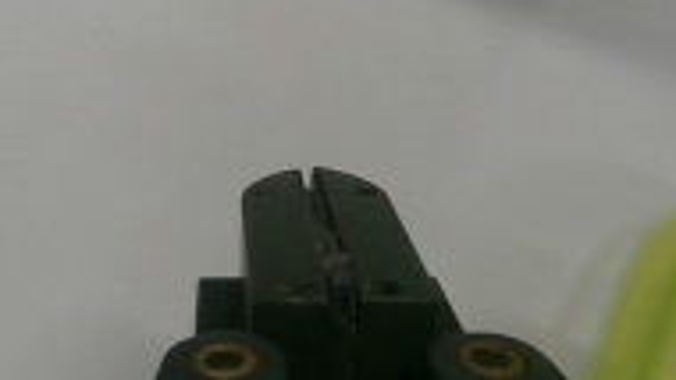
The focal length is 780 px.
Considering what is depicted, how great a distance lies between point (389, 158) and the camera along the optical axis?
179 mm

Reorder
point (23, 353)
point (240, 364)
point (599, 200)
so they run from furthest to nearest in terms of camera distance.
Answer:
point (599, 200) > point (23, 353) > point (240, 364)

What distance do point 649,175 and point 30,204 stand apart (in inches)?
5.43

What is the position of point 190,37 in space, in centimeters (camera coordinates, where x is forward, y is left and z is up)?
(19.1, 3.7, 3.8)

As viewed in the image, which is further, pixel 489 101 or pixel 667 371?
pixel 489 101

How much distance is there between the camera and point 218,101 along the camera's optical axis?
0.601 feet

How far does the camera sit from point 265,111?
0.18m

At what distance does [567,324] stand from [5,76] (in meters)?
0.14

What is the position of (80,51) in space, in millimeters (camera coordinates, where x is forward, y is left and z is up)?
(188, 65, 35)

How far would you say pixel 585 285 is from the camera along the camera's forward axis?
0.17 meters

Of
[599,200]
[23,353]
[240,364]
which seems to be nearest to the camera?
[240,364]

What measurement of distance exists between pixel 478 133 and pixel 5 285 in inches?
4.37

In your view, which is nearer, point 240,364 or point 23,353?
point 240,364

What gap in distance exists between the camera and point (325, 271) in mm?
86

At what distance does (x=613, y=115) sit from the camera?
0.19 m

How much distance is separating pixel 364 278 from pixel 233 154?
9.9 centimetres

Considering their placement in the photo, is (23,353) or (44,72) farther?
(44,72)

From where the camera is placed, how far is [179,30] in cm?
19.2

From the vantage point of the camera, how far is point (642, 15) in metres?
0.20

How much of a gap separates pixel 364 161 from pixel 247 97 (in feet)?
0.11

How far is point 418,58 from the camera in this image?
0.19 meters

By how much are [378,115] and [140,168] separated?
0.06 metres

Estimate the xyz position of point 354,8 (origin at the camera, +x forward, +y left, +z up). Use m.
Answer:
(0.198, -0.003, 0.046)
